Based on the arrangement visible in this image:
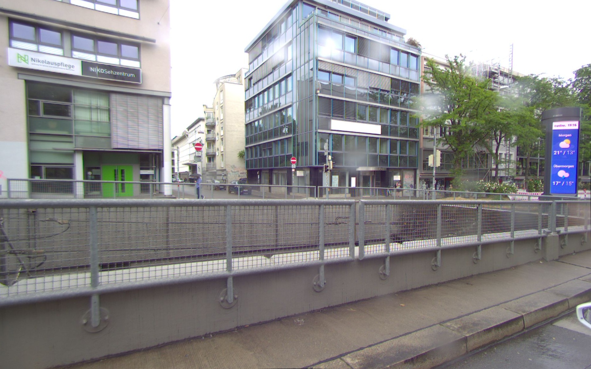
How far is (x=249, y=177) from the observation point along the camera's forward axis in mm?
43210

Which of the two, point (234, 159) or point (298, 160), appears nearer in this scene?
point (298, 160)

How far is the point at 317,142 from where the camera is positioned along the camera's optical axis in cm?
2825

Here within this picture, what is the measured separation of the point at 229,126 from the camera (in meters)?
53.2

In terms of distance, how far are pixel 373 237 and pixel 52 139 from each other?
19.2m

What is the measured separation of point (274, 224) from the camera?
11851 mm

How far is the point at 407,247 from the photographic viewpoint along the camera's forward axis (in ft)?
52.2

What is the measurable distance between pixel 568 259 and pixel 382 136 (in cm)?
2778

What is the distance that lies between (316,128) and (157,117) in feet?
42.9

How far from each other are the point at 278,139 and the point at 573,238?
28458 mm

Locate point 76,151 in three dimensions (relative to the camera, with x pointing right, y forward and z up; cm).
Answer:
(-1355, 1856, 210)

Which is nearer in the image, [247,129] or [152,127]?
[152,127]

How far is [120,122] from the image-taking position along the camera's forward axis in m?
19.6

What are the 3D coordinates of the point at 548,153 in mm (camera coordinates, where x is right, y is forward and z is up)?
(12096, 14593, 1550)

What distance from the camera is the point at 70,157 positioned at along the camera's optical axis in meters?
18.5

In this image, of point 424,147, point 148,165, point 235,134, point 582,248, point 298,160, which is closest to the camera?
point 582,248

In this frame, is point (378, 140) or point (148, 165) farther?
point (378, 140)

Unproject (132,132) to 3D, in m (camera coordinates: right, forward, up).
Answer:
(-10.87, 19.98, 3.40)

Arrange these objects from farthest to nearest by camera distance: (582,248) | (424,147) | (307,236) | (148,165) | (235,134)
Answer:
(235,134) → (424,147) → (148,165) → (307,236) → (582,248)

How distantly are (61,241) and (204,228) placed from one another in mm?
3956

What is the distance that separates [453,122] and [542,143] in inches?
678

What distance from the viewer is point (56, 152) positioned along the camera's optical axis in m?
18.1

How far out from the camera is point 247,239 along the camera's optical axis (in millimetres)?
11308
